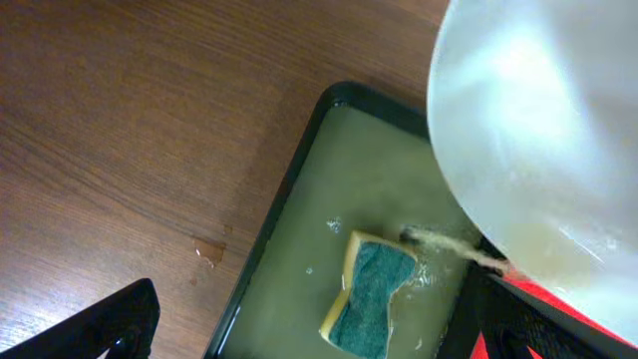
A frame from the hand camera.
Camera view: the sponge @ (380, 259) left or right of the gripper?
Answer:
Right, no doubt.
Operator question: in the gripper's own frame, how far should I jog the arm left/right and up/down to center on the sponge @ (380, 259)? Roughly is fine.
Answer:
It's 5 centimetres to the right and 10 centimetres down in the gripper's frame.
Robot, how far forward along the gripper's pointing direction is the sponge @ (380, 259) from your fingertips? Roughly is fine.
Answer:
The sponge @ (380, 259) is 13 centimetres ahead.
